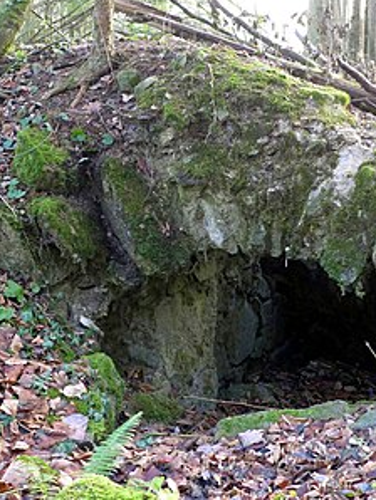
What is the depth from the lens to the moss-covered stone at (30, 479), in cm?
318.8
